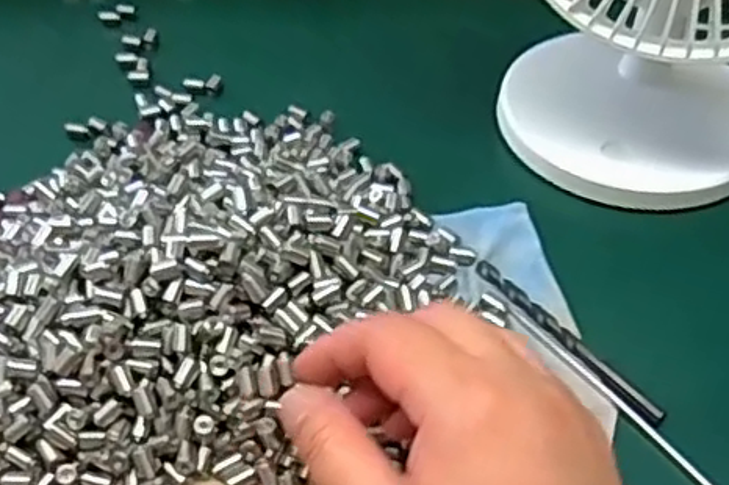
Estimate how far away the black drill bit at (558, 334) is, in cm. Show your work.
Edges: (476, 266), (660, 425)
True size ~ 10.3 cm
Size in the image = sqrt((660 - 476)**2 + (425 - 266)**2) = 243 px
Focal length ~ 880 px
Distance from the camera = focal length * true size / size in the image = 880 * 10.3 / 243 = 37.3 cm
